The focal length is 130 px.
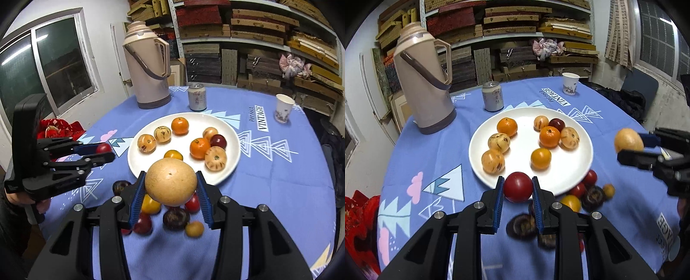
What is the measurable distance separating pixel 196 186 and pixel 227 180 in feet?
0.541

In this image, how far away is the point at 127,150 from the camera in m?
0.366

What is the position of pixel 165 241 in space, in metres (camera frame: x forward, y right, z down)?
(0.171, -0.008, 0.163)

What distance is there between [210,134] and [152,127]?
166mm

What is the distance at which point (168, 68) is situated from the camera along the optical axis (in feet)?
1.556

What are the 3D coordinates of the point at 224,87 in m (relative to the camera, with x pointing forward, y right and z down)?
(1.236, 0.570, -0.580)

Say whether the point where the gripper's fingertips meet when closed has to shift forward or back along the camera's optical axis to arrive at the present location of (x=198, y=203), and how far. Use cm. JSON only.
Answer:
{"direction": "forward", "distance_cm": 6.7}

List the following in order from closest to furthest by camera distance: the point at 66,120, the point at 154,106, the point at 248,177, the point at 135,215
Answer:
the point at 135,215
the point at 248,177
the point at 154,106
the point at 66,120

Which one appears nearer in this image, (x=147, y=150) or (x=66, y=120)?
(x=147, y=150)

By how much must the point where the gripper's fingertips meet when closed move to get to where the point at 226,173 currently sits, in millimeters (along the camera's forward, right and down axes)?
(85, 97, 20)

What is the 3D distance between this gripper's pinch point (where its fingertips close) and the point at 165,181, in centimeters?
3.2

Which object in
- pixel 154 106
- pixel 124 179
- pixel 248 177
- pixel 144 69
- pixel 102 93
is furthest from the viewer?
pixel 102 93

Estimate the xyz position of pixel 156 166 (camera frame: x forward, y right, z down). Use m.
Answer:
(0.108, -0.011, 0.020)

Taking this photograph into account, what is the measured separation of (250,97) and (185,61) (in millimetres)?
1055

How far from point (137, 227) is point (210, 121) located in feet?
1.026

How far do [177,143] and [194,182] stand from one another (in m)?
0.235

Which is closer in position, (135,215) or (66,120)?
(135,215)

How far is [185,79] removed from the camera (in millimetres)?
1392

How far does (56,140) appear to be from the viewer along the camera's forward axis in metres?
0.163

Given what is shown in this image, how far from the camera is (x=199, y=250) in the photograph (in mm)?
150

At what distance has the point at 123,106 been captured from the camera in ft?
2.049

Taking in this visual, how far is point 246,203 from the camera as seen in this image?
193 millimetres

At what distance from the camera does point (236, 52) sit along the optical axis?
0.949 meters

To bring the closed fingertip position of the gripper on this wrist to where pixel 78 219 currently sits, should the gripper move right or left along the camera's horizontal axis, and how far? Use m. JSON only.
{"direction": "left", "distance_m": 0.053}

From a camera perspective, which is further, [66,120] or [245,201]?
[66,120]

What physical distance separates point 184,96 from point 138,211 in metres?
0.566

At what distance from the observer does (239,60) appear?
1.147m
